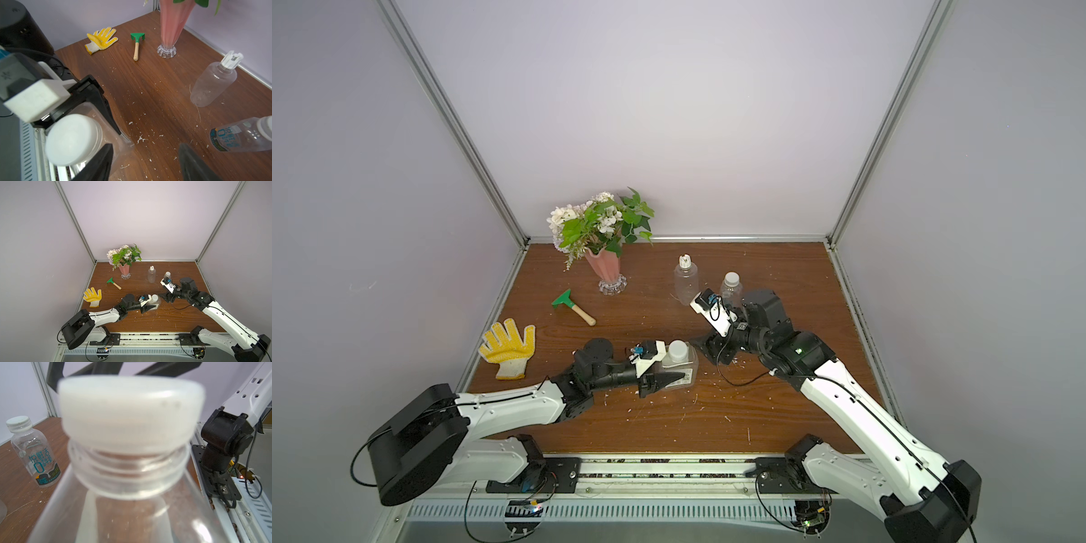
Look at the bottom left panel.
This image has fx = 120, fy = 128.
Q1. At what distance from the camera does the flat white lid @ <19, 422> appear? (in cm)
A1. The flat white lid @ <19, 422> is at a depth of 23.2 cm.

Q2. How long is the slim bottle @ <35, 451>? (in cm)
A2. The real-world length of the slim bottle @ <35, 451> comes to approximately 16.6 cm.

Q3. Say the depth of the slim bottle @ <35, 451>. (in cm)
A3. From the lens, the slim bottle @ <35, 451> is about 26.0 cm away.

